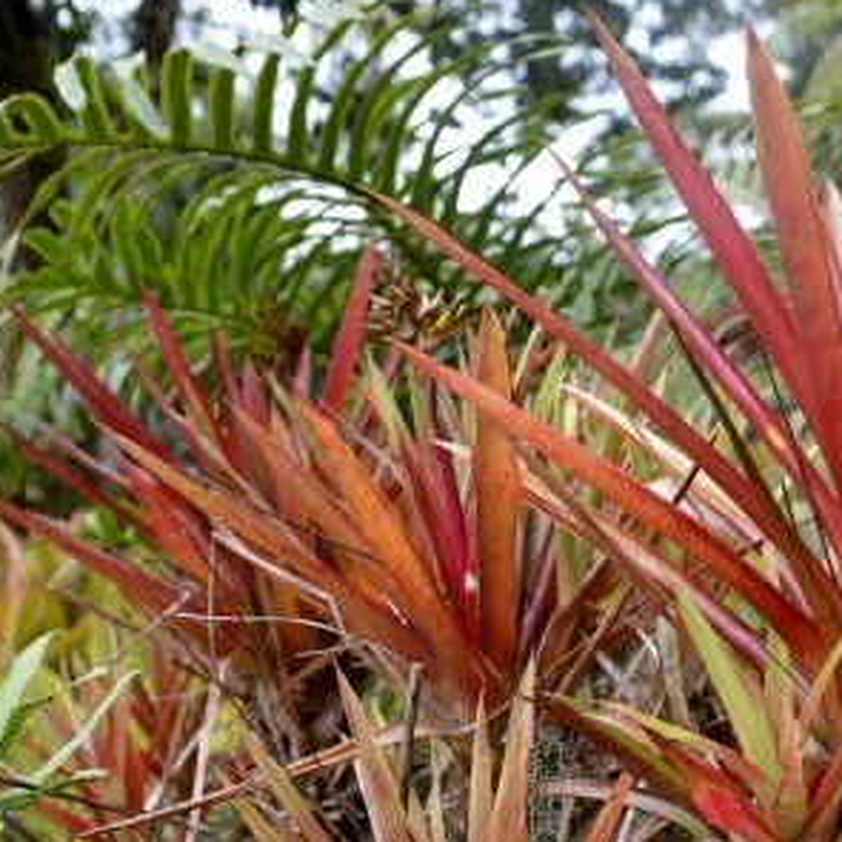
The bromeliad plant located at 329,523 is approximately 36.8cm in width.
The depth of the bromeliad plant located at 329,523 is 86.2cm.
